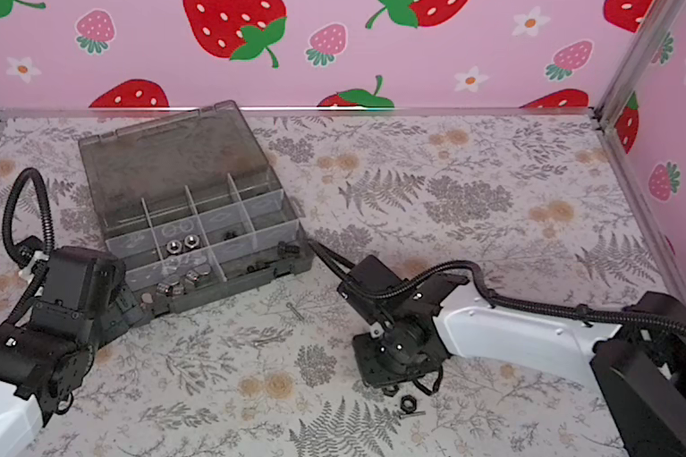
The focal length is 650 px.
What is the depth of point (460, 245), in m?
1.05
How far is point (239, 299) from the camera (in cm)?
99.0
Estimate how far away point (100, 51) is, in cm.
116.6
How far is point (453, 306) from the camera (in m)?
0.64
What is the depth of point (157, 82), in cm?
121.5
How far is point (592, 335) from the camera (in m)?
0.51
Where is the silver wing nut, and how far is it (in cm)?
(172, 289), 98.2 cm
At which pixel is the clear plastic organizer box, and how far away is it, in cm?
(197, 210), 102.2 cm
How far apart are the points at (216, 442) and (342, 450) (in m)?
0.16
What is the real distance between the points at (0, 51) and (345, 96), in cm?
63.2
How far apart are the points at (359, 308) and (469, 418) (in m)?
0.26
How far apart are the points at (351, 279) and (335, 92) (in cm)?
56.9
